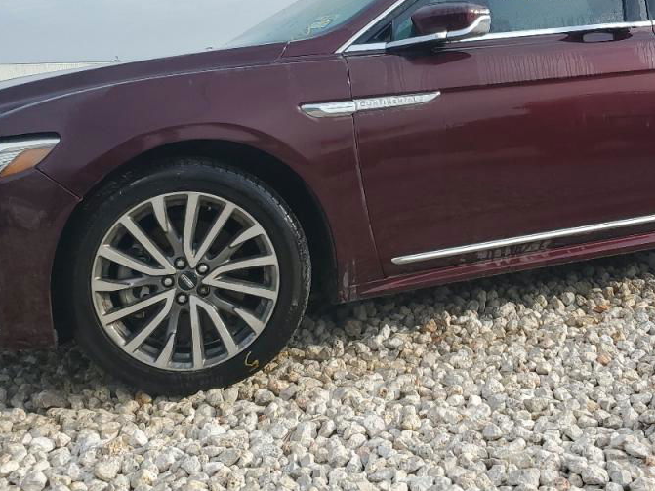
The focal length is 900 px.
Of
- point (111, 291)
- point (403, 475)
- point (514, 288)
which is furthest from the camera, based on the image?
point (514, 288)

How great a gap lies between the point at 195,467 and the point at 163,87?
126 cm

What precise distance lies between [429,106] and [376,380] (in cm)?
103

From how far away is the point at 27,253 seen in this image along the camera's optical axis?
308cm

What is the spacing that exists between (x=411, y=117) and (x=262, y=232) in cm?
69

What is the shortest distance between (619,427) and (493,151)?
44.4 inches

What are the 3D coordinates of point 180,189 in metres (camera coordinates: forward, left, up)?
(3.12, 0.49, 0.19)

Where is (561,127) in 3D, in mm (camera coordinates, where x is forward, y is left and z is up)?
(3459, -923, 466)

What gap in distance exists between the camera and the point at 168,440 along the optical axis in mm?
3062

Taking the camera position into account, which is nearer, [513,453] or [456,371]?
[513,453]

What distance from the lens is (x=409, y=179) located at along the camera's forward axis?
3.31 meters

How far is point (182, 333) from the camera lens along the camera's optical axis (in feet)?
10.6

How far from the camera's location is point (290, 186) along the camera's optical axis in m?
3.33

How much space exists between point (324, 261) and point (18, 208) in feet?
3.46

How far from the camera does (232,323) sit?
3.28 meters

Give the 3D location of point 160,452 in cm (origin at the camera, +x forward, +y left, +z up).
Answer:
(298, 52, -65)

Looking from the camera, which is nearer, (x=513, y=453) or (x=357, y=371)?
(x=513, y=453)

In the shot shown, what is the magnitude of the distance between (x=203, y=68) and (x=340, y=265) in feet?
2.81

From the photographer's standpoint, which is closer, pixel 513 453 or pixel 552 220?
pixel 513 453

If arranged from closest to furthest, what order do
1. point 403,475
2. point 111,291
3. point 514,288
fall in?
point 403,475, point 111,291, point 514,288

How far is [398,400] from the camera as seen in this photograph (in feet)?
10.5

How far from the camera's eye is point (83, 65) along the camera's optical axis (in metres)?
3.45

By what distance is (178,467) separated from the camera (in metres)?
2.89
